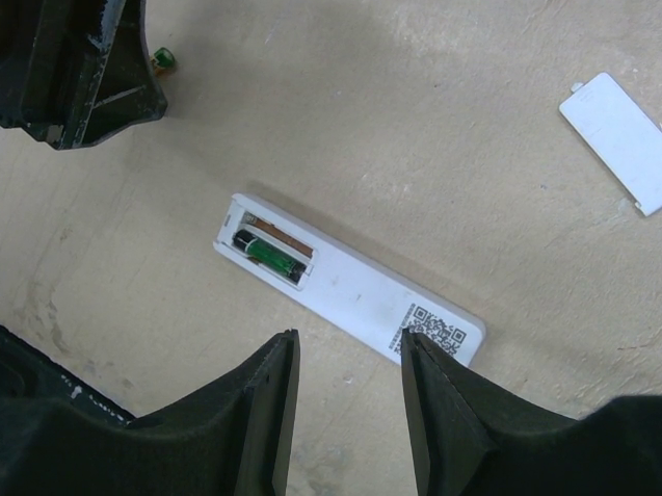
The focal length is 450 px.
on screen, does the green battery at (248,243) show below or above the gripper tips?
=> above
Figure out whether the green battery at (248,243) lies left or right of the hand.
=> left
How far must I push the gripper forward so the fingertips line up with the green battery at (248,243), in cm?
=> 8.8
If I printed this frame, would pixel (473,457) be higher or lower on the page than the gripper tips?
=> lower
